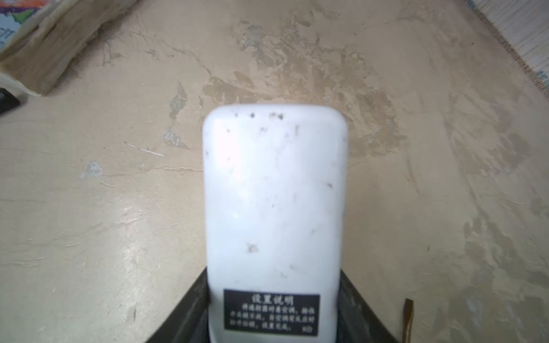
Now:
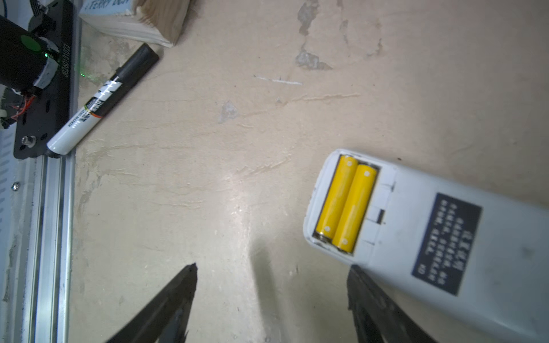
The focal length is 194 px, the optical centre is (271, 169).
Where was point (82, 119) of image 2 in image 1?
out of view
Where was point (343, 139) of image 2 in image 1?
[188, 203]
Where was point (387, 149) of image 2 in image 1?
hidden
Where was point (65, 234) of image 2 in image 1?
out of view
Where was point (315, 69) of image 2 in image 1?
[176, 146]
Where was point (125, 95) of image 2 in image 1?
out of view
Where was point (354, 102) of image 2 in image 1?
[200, 176]
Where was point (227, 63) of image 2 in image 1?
[101, 126]
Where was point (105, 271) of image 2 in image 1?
out of view
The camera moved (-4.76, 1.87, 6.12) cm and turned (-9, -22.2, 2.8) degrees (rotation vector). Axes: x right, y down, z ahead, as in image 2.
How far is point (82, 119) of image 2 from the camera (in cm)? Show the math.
Match in image 1: out of view, so can't triangulate
Estimated depth ≈ 18.6 cm
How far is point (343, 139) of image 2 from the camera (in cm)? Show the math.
Match in image 1: (188, 203)
Lens distortion: small
With the camera's turn undone = (188, 203) rotated by (9, 22.2, -2.8) degrees = (269, 172)
Shift in x = 269 - 343 = -74 px
Pixels from centre = 269 - 271 = -2 px
Depth = (focal length × move right - pixels from centre × move ahead) / shift = (194 × (-4.76) - (-2) × 6.12) / (-74) = (-923.44 - (-12.24)) / (-74) = -911.2 / (-74) = 12.3 cm
